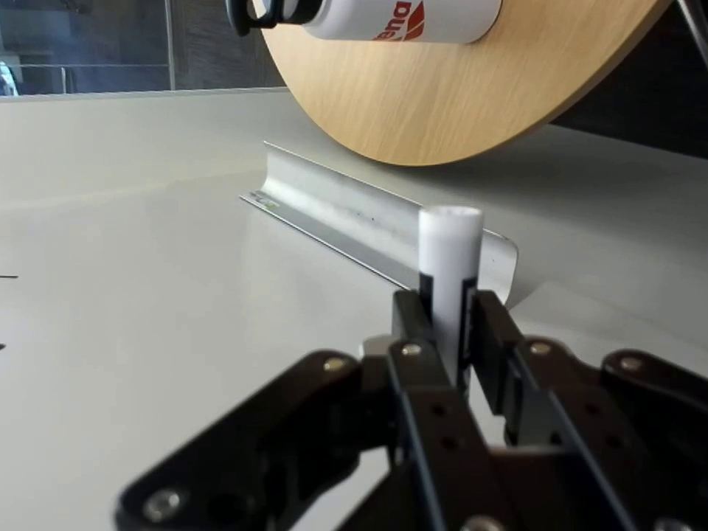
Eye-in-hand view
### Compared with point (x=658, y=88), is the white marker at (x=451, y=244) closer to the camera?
Yes

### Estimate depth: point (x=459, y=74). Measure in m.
0.609m

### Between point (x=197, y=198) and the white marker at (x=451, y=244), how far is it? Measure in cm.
43.8cm

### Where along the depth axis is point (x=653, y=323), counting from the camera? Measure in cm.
39.6cm

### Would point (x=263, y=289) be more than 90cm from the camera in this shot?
No

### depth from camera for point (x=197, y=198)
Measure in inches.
21.6in

